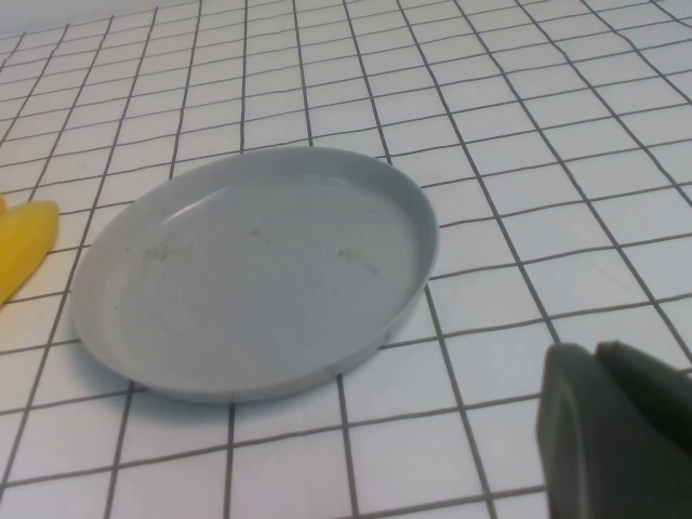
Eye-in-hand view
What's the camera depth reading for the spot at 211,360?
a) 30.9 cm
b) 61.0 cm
a
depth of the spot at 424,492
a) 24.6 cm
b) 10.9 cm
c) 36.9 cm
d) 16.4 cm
a
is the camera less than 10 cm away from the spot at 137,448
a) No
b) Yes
a
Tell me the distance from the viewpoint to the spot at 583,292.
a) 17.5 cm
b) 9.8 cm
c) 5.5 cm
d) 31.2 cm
d
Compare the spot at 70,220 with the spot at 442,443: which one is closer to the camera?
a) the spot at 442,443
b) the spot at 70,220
a
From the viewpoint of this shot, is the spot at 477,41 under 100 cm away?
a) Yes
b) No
a
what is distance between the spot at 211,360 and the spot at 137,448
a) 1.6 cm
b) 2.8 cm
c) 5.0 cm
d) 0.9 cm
c
